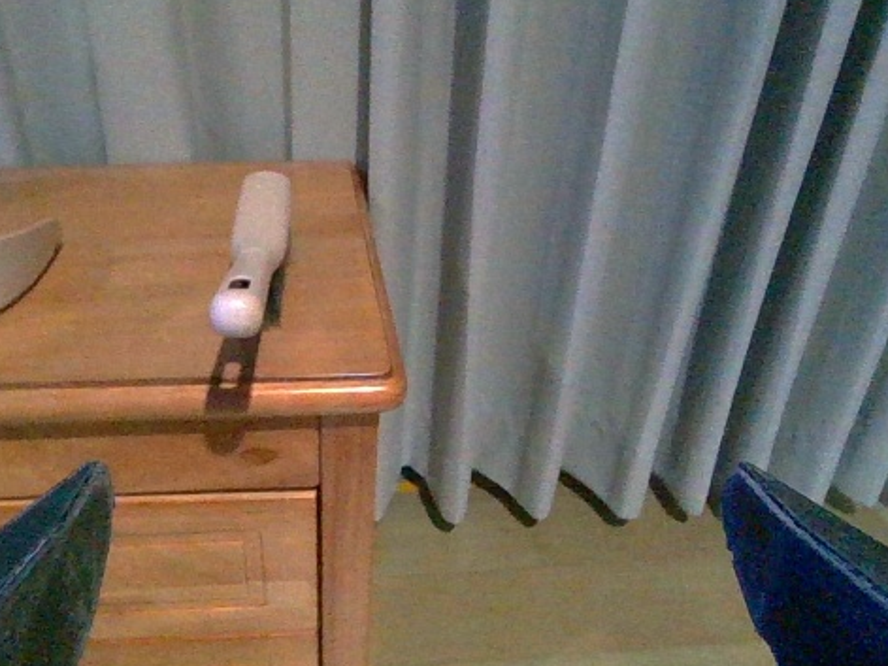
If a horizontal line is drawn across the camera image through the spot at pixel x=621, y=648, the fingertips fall above it.
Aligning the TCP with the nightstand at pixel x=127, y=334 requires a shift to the left.
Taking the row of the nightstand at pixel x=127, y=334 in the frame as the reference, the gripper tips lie below it.
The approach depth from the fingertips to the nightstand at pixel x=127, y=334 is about 35.1 cm.
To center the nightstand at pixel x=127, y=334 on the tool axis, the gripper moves 15.7 cm left and 18.8 cm down.
